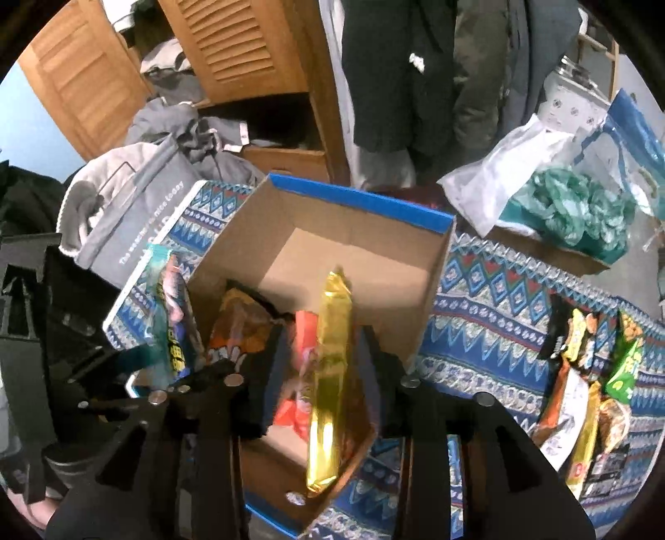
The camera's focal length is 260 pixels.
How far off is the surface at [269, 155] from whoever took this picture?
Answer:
About 81.2 cm.
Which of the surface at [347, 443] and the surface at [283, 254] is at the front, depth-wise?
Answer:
The surface at [347, 443].
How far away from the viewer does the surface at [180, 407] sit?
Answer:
About 6.5 cm.
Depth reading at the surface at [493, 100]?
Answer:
About 27.6 cm.
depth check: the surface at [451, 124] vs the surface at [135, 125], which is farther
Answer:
The surface at [135, 125].
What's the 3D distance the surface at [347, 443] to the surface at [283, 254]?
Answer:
About 26.6 cm.
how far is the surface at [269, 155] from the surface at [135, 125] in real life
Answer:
About 50.3 cm.
